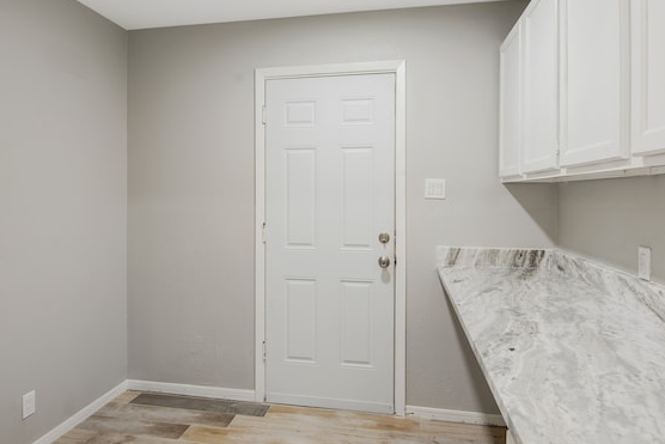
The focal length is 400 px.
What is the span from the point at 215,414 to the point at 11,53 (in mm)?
2257

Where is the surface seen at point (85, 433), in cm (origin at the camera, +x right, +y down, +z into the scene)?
(-140, 120, 231)

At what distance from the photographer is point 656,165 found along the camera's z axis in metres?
1.01

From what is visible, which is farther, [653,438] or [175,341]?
[175,341]

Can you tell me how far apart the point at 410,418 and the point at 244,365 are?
1.11 meters

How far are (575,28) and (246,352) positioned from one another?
2472 mm

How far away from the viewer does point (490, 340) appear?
1.27 metres

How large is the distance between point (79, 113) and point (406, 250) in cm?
213

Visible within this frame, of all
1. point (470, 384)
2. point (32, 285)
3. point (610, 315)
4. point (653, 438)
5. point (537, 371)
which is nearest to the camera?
point (653, 438)

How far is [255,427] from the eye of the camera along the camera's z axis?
2375mm

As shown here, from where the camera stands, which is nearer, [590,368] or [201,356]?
[590,368]

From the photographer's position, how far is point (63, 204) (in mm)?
2271

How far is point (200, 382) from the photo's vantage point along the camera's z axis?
2775 mm

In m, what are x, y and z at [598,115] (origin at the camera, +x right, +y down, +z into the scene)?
(0.79, -0.32, 1.21)

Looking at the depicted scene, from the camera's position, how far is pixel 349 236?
2.56 metres

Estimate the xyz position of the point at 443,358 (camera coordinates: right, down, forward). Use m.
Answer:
(0.68, 0.83, 2.50)

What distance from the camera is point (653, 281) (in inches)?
58.8

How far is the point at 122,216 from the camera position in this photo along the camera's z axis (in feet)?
9.12

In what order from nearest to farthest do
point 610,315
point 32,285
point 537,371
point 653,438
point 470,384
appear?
point 653,438 < point 537,371 < point 610,315 < point 32,285 < point 470,384

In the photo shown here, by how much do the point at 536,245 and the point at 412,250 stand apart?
2.37ft

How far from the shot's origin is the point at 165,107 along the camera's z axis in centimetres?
274

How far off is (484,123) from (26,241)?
2592mm

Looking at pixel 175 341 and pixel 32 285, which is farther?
pixel 175 341
